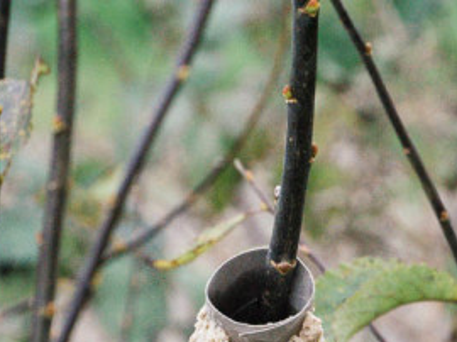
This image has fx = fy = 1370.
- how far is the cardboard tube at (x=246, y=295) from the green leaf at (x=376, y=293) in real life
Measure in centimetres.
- approximately 9.7 cm
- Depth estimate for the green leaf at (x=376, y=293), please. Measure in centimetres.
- approximately 65.0 cm
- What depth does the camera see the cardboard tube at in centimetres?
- approximately 57.0 cm
